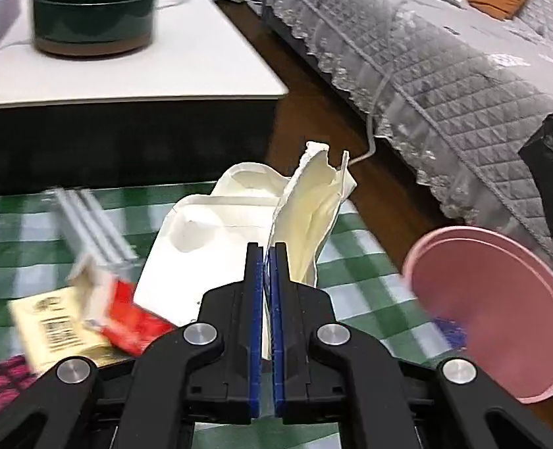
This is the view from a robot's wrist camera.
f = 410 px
The depth gap between the white paper box at [241, 225] and the farther pixel [159, 48] is 250 millimetres.
Along the camera's viewing axis, pixel [359, 85] is 1084 millimetres out.
The distance between the lens and pixel [473, 299] is 542 millimetres.
